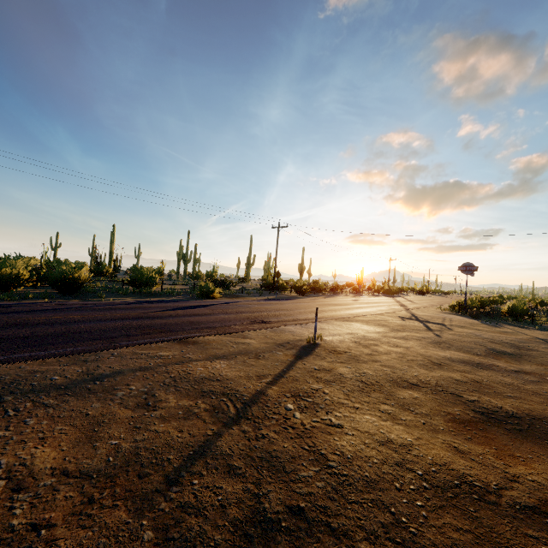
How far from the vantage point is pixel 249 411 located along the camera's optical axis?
4.10m

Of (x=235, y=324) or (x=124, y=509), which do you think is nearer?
(x=124, y=509)

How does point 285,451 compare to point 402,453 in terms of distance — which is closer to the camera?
point 285,451

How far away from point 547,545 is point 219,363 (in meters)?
5.05

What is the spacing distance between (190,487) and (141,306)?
1142cm

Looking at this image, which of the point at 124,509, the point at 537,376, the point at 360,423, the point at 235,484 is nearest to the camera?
the point at 124,509

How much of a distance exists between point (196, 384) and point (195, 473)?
2.13m

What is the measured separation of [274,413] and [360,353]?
15.5 ft

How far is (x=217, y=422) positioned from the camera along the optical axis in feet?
12.3

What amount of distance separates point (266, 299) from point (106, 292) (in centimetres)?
1137

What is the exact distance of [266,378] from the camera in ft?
17.9

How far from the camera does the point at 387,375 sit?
250 inches

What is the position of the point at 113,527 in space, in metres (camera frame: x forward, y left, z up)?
(2.14, 1.25, -1.98)

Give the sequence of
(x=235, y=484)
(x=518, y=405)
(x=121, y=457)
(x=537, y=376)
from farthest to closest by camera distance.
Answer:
(x=537, y=376)
(x=518, y=405)
(x=121, y=457)
(x=235, y=484)

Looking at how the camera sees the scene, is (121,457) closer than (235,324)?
Yes

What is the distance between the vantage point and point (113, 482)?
2586 millimetres

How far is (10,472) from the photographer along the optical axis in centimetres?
255

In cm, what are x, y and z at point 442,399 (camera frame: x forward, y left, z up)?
(540, -332, -247)

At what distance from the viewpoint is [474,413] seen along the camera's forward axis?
16.2 feet

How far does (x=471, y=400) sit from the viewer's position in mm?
5449

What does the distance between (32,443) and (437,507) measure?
167 inches

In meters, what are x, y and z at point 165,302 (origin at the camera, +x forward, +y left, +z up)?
(15.10, 5.97, -1.58)

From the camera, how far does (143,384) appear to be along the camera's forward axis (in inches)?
181
